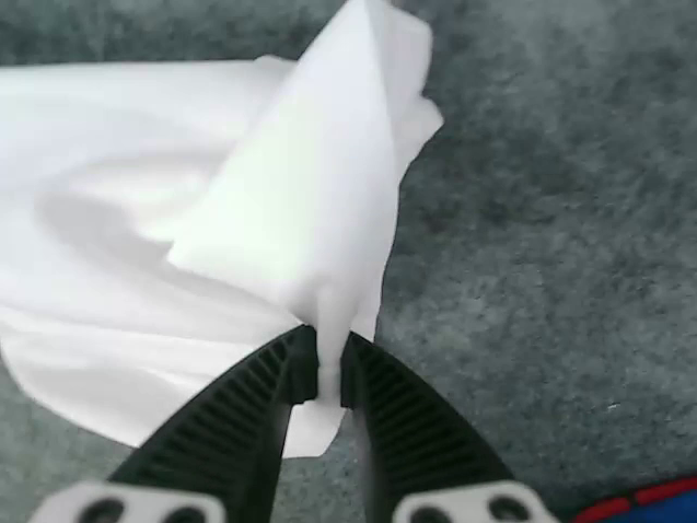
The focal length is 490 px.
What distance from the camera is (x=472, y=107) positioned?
16.2cm

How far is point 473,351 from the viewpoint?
7.80 inches

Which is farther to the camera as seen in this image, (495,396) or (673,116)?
(495,396)

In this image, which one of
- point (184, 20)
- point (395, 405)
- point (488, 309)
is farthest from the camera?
point (488, 309)

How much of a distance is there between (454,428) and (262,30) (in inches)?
5.09

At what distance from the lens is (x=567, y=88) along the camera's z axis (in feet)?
0.52

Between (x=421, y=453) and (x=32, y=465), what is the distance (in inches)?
8.68

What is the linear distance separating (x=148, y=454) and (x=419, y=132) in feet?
0.40

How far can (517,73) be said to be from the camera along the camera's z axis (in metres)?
0.16

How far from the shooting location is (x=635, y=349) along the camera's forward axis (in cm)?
19.5

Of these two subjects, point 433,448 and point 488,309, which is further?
point 488,309

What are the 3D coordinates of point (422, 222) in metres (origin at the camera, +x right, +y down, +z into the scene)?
(0.027, -0.014, 0.178)

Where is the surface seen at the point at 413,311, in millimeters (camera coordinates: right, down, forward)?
(25, 19, 192)

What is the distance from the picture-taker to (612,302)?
188 millimetres

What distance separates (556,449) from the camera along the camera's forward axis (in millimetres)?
217

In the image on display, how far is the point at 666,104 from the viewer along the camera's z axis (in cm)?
15.9

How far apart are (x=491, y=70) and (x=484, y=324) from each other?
9.3cm

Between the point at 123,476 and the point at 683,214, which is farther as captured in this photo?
the point at 683,214

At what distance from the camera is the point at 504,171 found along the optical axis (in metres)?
0.17

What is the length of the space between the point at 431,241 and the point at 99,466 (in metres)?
0.18

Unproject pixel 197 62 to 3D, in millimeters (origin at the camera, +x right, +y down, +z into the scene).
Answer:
(-46, -61, 154)

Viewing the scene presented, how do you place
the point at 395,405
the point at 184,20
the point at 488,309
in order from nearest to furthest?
the point at 395,405
the point at 184,20
the point at 488,309

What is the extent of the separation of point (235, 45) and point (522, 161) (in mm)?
101
